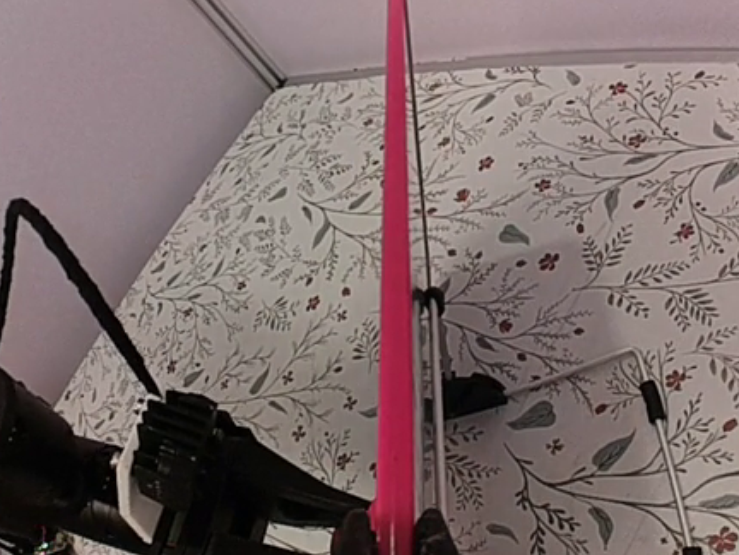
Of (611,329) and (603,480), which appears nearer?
(603,480)

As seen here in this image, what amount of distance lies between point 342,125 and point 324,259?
22.2cm

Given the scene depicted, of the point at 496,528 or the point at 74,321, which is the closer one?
the point at 496,528

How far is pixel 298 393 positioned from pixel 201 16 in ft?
2.22

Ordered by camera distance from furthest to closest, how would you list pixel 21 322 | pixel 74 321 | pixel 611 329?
pixel 74 321, pixel 21 322, pixel 611 329

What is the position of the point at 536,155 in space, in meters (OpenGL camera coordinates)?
(0.149, 0.109, -0.500)

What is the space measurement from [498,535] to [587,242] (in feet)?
0.73

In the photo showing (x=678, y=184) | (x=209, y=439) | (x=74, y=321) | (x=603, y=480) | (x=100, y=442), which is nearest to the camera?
(x=209, y=439)

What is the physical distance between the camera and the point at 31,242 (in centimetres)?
76.5

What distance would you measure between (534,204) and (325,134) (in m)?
0.35

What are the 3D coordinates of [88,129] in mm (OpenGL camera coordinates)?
(-426, 216, -789)

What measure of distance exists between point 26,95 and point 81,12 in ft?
0.49

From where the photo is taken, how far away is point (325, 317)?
542 mm

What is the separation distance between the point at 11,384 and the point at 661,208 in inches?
16.71

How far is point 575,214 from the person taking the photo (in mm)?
439

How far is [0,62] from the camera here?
67.4 centimetres

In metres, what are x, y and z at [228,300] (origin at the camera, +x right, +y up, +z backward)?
(-0.160, -0.027, -0.651)

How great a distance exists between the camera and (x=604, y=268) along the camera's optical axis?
398 millimetres

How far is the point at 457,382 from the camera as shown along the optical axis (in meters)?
0.41

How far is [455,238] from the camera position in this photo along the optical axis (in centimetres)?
50.2

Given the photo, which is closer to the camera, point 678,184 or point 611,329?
point 611,329

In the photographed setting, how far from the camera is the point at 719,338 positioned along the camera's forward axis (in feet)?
1.05

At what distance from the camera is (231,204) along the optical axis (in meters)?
0.78
